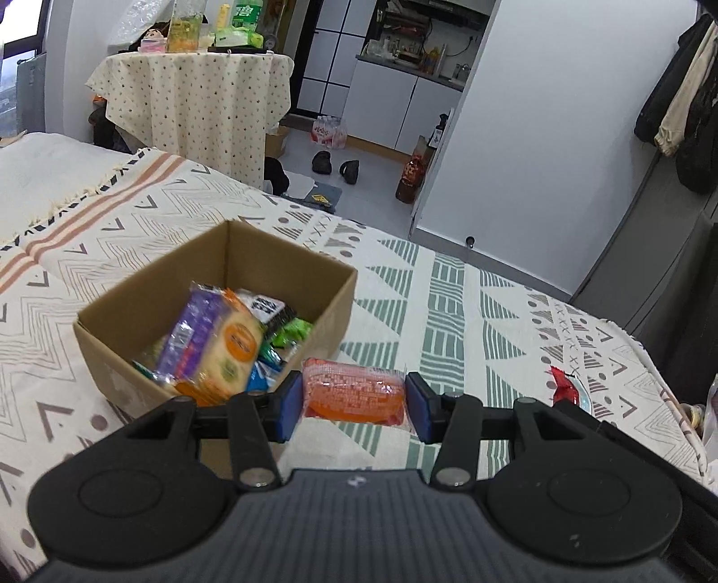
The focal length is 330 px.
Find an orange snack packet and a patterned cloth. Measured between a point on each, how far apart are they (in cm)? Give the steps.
Orange snack packet: pixel (353, 396), depth ~ 13.2 cm
Patterned cloth: pixel (449, 305), depth ~ 46.2 cm
Gap in the image plane ~ 13.8 cm
Depth gap = 46.2 - 13.2 = 33.0 cm
Total distance = sqrt(gap in the image plane**2 + depth gap**2) = sqrt(13.8**2 + 33.0**2) = 35.8 cm
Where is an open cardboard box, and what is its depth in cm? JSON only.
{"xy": [334, 310], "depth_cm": 25.9}
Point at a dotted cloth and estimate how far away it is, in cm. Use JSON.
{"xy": [193, 103], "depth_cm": 60.6}
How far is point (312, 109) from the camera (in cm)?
278.7
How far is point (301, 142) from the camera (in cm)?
222.6
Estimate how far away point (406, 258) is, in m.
0.528
